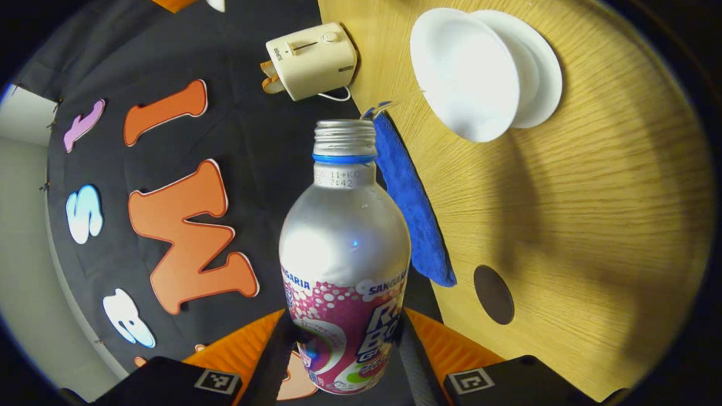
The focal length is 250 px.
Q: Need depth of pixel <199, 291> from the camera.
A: From the viewpoint of this photo, pixel <199, 291> is 44.2 cm away.
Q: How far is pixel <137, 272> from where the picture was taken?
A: In this image, the depth of pixel <137, 272> is roughly 42.6 cm.
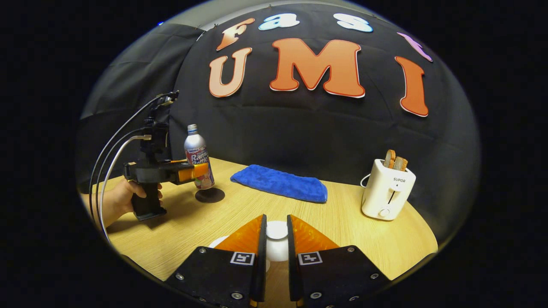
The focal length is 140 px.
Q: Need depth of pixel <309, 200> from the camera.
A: From the viewpoint of this photo, pixel <309, 200> is 40.1 cm away.
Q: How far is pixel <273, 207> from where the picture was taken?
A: In this image, the depth of pixel <273, 207> is roughly 36.7 cm.
